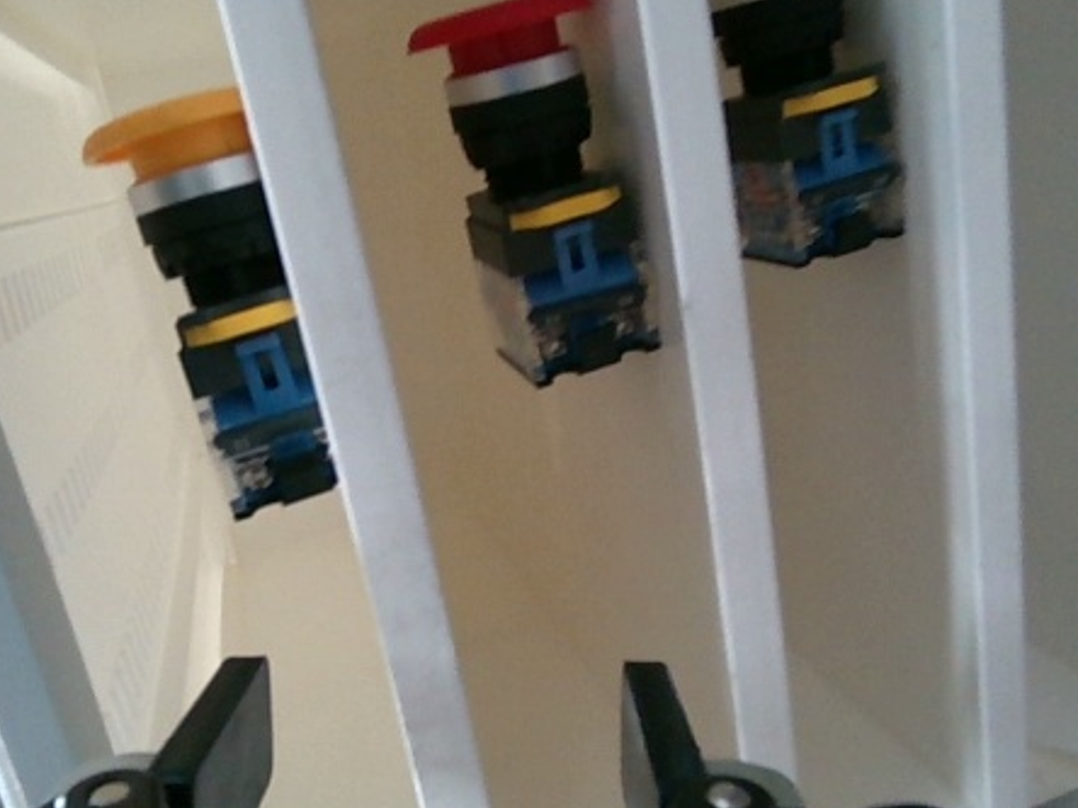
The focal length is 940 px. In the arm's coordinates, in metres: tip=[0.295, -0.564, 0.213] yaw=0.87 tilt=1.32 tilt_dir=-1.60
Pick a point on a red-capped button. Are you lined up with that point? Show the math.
Red-capped button: at (506, 32)
Spot straight below the gripper: (441, 737)
Error right in the picture: about -0.091 m, after correcting for the viewing angle (in raw pixels, the point is right of the landing spot)
Error up in the picture: about 0.084 m
Picture right, in the arm's axes = (cos(yaw), sin(yaw)) = (cos(0.87), sin(0.87)) = (0.645, 0.764)
Picture up, in the arm's axes = (-sin(yaw), cos(yaw)) = (-0.764, 0.645)
Move = error right * picture right + error up * picture up = -0.091 * (0.645, 0.764) + 0.084 * (-0.764, 0.645) = (-0.123, -0.015) m
New position = tip + move = (0.295, -0.564) + (-0.123, -0.015) = (0.172, -0.579) m
Distance to move = sqrt((-0.123)^2 + (-0.015)^2) = 0.124 m
Lined up (within 0.02 m)? 0.124 >= 0.02, so no
